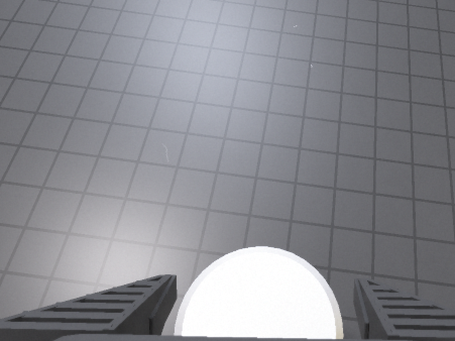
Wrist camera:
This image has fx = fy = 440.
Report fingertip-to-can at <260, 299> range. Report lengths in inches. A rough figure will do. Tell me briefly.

Around 2 inches to the can at <260, 299>.

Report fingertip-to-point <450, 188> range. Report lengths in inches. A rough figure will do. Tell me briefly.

Around 10 inches to point <450, 188>.

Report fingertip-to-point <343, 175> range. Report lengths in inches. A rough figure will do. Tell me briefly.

Around 8 inches to point <343, 175>.

